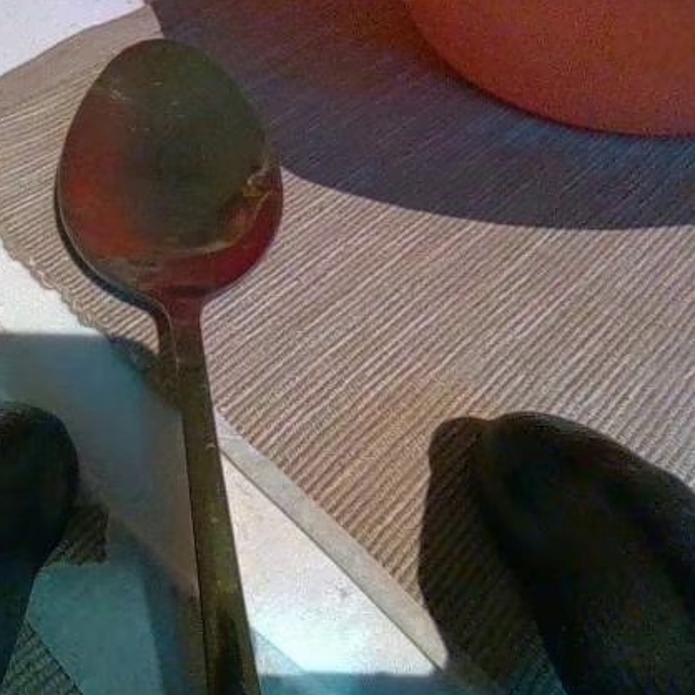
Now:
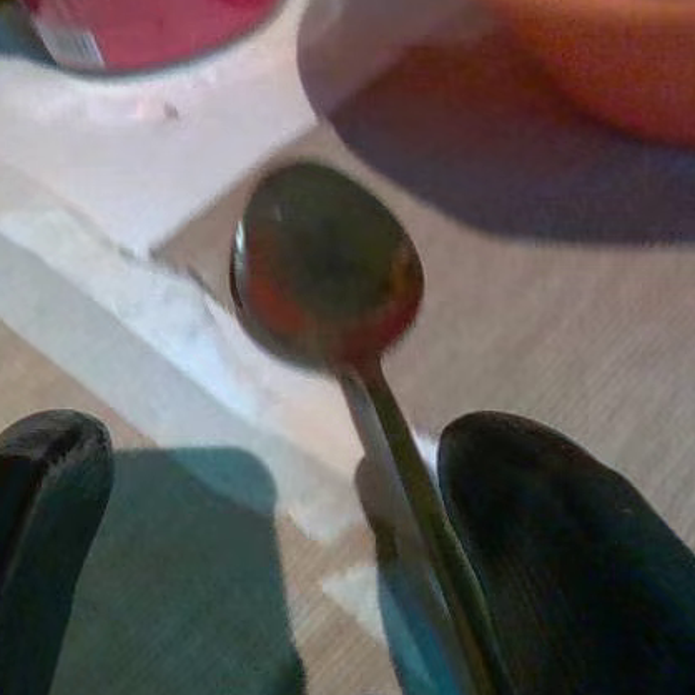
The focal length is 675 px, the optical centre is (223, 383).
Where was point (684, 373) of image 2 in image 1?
[470, 363]
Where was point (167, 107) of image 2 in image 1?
out of view
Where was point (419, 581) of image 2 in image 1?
[125, 583]
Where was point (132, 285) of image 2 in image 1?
out of view
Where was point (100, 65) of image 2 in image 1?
out of view
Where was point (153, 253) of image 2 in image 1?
out of view
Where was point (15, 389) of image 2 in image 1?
out of view
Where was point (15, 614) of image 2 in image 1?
on the gripper
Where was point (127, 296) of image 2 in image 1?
out of view
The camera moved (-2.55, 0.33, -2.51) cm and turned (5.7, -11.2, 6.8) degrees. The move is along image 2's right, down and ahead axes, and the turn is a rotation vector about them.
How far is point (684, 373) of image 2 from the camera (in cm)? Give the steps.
In image 1: (470, 363)
Lens distortion: small
Corrected for the turn = (470, 363) rotated by (-5.7, 11.2, -6.8) degrees = (633, 391)
Disparity in x = 633 − 684 = -51 px
Pixels from centre = 633 − 223 = 410 px
Depth = (focal length × move right − pixels from centre × move ahead) / disparity = (675 × (-2.55) − 410 × (-2.51)) / (-51) = (-1721.25 − (-1029.1)) / (-51) = -692.15 / (-51) = 13.6 cm
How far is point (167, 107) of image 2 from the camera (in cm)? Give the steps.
In image 1: out of view, so can't triangulate
Estimated depth ≈ 23.5 cm
